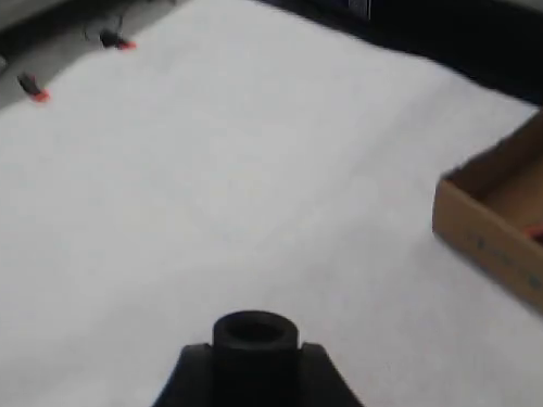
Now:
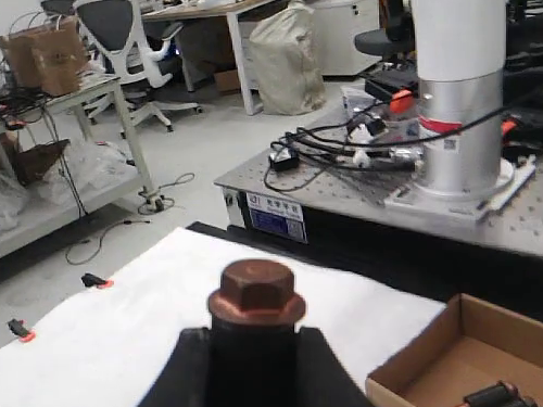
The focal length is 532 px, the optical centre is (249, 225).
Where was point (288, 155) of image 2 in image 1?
out of view
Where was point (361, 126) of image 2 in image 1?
out of view
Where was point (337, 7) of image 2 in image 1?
out of view
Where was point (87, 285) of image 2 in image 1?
[106, 45]
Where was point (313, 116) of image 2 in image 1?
out of view
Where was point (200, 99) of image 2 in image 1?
out of view
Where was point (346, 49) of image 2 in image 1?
out of view
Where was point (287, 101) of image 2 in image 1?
out of view
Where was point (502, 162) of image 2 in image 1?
out of view
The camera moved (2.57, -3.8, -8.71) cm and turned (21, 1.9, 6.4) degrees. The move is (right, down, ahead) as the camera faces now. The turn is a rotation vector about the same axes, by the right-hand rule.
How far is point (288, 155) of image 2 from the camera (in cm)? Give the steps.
Same point in image 1: out of view, so can't triangulate
Depth by eye ≈ 88.1 cm
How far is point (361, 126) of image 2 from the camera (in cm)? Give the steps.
Same point in image 1: out of view, so can't triangulate
Depth by eye ≈ 78.6 cm
